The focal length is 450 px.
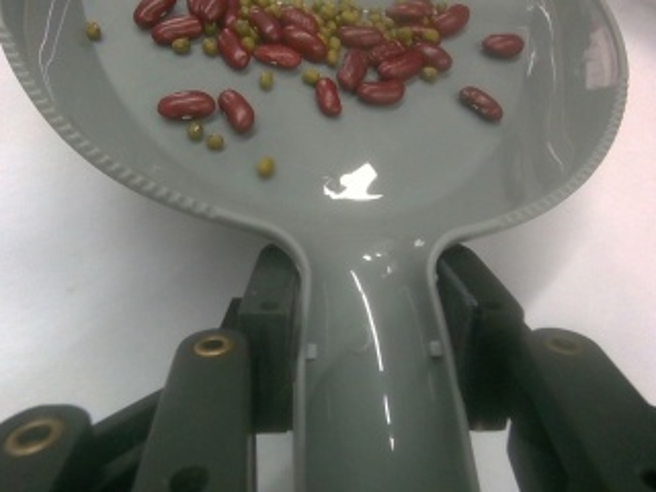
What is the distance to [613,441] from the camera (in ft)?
0.17

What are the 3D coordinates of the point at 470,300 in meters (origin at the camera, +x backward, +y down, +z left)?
(-0.076, 0.009, -0.024)

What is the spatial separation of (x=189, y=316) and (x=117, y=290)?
0.97 inches

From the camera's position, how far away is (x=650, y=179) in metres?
0.20

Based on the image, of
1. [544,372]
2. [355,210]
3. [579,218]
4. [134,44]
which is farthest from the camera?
[579,218]

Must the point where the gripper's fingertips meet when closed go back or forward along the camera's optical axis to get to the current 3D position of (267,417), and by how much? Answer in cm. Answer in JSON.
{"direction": "back", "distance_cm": 3.9}

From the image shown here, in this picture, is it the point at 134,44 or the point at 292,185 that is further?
the point at 134,44

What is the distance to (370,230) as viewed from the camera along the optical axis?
0.10 metres

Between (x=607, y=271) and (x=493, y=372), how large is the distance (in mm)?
127

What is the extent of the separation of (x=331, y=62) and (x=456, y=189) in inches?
2.34

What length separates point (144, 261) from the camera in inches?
5.78

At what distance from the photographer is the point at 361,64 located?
0.14 meters

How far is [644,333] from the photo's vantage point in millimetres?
161

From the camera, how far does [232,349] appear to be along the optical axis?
0.07 m

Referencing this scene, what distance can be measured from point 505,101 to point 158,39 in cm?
11.2

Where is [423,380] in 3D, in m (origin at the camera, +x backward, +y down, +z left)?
(-0.076, 0.023, -0.016)

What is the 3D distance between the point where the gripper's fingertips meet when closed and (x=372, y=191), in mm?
23

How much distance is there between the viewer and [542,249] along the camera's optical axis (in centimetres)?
17.5

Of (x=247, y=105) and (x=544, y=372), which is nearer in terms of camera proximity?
(x=544, y=372)

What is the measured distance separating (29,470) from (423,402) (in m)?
0.06

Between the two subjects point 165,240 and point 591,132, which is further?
point 165,240

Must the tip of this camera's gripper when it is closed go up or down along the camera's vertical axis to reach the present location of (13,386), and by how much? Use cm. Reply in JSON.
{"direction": "down", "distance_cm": 3.2}

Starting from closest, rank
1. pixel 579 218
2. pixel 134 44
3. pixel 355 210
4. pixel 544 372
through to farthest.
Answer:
pixel 544 372
pixel 355 210
pixel 134 44
pixel 579 218

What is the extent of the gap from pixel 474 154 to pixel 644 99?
0.562 feet

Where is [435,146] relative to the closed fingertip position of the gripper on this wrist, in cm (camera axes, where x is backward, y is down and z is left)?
(-1.9, -3.7, -2.4)

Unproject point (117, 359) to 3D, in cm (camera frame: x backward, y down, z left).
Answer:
(-13.0, 3.4, 6.2)

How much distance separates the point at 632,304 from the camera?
0.17 m
